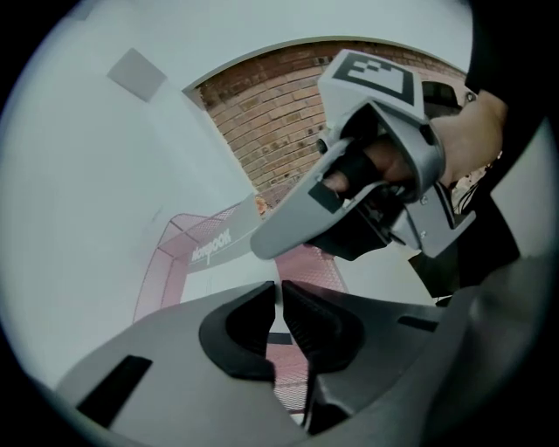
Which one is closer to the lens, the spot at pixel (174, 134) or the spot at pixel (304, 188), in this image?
spot at pixel (304, 188)
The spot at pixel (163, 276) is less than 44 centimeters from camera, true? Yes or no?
yes
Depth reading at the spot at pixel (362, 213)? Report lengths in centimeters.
10.6
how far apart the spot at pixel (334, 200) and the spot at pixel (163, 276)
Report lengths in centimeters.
32.3
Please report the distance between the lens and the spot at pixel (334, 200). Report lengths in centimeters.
8.5
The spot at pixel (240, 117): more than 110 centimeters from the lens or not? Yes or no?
no
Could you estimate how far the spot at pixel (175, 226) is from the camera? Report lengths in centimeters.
28.7
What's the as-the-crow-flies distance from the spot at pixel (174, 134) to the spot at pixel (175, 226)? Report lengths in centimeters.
43.8
